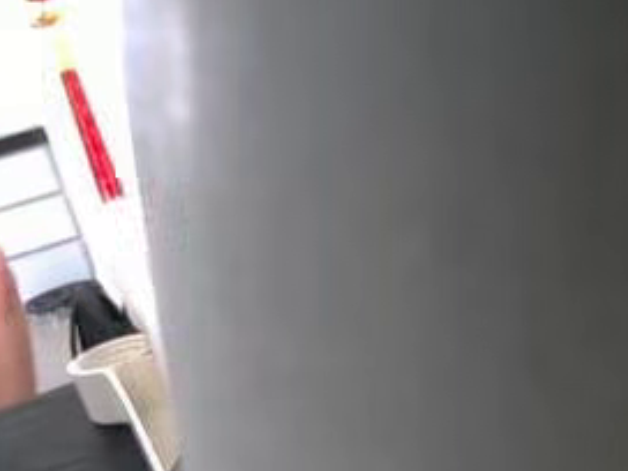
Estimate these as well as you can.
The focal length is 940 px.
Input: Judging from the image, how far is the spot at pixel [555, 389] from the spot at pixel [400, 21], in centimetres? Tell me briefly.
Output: I get 2.2 cm.
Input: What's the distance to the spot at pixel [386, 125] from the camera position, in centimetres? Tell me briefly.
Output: Depth: 5.1 cm.
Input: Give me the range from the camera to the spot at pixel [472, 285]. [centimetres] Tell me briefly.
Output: 5.1 cm from the camera.
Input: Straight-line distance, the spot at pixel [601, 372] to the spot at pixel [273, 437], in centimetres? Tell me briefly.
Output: Roughly 2.1 cm in a straight line.
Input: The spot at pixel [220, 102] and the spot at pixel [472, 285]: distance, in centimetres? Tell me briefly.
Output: Roughly 1.8 cm in a straight line.
